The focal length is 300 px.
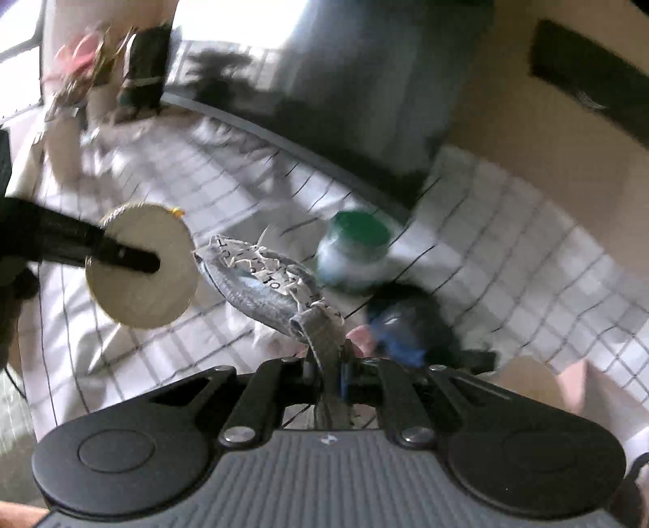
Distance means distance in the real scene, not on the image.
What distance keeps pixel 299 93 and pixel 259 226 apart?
185mm

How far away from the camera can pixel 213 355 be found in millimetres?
263

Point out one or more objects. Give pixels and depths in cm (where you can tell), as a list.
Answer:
- cardboard box [588, 390]
- green-lidded jar [357, 252]: 29.6 cm

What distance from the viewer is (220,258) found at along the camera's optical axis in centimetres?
14.0

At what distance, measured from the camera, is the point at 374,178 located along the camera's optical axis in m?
0.318

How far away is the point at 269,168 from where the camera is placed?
48.0cm

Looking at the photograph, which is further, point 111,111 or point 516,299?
point 111,111

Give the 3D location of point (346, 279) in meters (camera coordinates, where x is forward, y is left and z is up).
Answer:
(0.310, -0.019, -0.005)

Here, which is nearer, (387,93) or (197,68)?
(387,93)

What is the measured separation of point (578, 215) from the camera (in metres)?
0.274

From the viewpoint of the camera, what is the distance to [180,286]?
0.214m

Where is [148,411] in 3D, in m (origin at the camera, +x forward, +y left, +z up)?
(0.058, 0.043, -0.033)

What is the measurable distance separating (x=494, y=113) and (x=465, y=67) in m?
0.136

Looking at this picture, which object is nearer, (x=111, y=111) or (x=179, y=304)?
(x=179, y=304)

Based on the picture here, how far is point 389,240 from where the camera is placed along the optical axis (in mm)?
303

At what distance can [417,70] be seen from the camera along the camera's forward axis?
0.777 ft

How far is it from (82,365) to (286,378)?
25.7cm

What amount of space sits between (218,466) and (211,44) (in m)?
0.655
